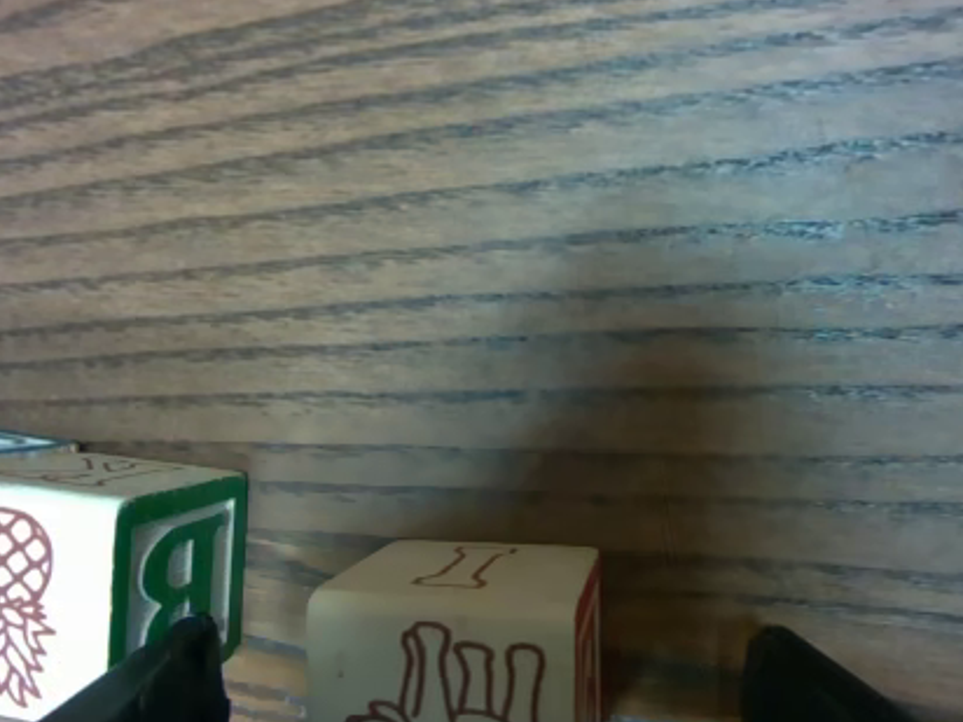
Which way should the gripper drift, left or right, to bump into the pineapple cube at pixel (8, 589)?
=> left
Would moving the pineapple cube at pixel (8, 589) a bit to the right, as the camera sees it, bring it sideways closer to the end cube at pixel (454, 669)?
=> yes
